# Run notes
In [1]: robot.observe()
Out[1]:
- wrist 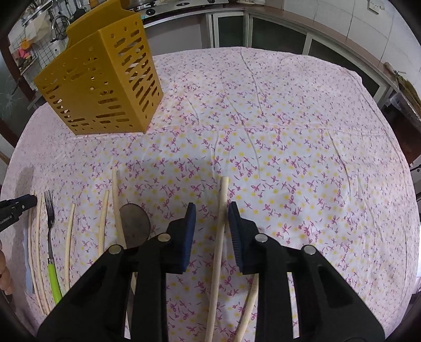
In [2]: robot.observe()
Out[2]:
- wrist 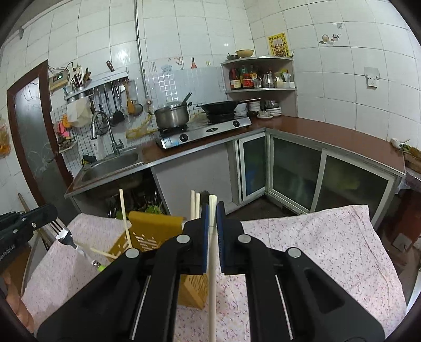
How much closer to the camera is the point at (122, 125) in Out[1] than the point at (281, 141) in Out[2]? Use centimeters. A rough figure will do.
100 cm

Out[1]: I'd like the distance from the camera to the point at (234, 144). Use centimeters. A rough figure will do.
16 cm

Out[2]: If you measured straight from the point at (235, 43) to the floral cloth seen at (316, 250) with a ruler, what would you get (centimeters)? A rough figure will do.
199 cm

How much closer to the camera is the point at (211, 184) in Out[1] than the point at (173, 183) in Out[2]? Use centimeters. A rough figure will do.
95 cm

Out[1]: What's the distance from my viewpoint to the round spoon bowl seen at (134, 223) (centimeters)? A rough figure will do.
13 cm

